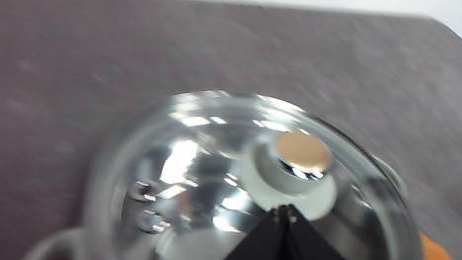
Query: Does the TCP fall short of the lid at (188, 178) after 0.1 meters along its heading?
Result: Yes.
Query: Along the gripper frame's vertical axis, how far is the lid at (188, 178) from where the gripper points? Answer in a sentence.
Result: It's 0.101 meters down in the gripper's frame.
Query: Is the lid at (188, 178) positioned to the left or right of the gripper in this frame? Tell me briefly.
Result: Left.
